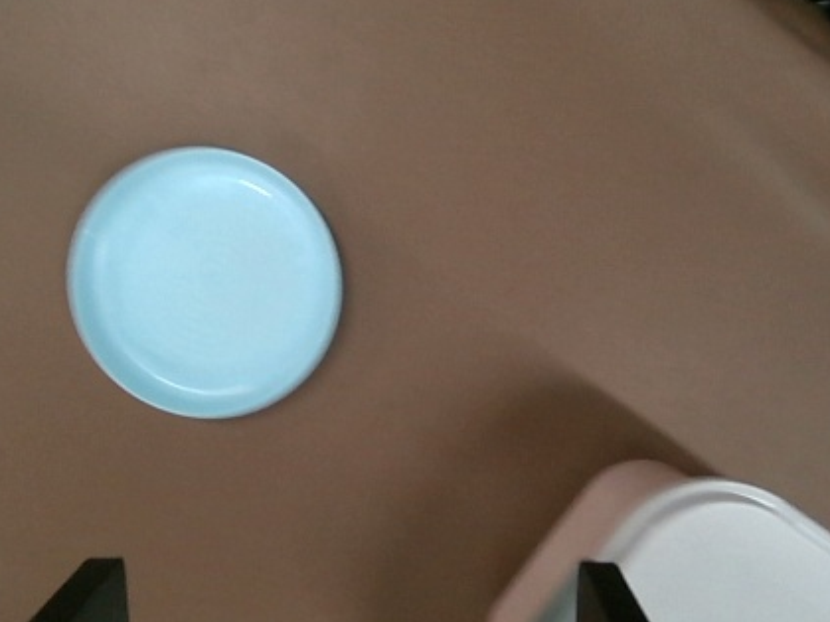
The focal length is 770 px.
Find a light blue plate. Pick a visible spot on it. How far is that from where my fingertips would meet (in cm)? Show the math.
Where the fingertips would meet: at (351, 603), depth ≈ 16.4 cm
Light blue plate: at (202, 257), depth ≈ 53.6 cm
Forward = object depth − fingertip depth = 53.6 − 16.4 = 37.2 cm
Right of the fingertips ≈ -12.8 cm
Down from the fingertips ≈ -10.2 cm
Total distance = √(forward² + right² + down²) = √(37.2² + (-12.8)² + (-10.2)²) = 40.6 cm
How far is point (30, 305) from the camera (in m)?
0.546
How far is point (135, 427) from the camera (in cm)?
55.6
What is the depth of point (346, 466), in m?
0.560
